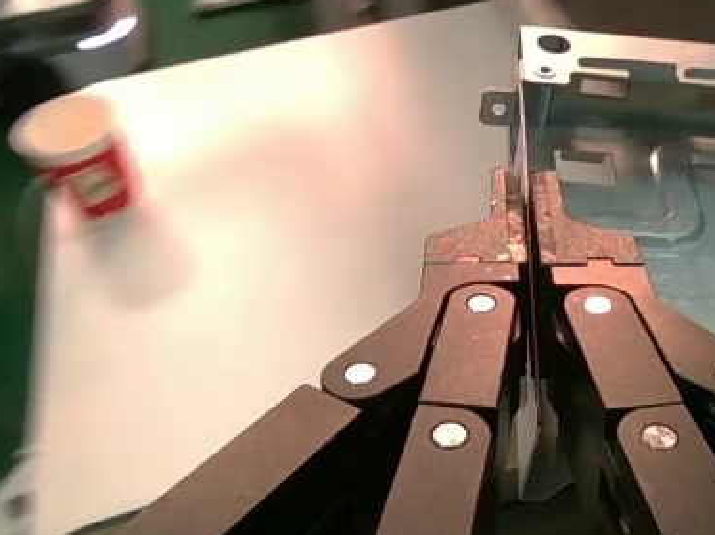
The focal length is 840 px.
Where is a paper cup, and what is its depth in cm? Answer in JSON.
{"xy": [66, 139], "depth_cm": 69.5}
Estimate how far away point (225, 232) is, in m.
0.757
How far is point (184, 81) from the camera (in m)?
0.922
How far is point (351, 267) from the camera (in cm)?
71.9
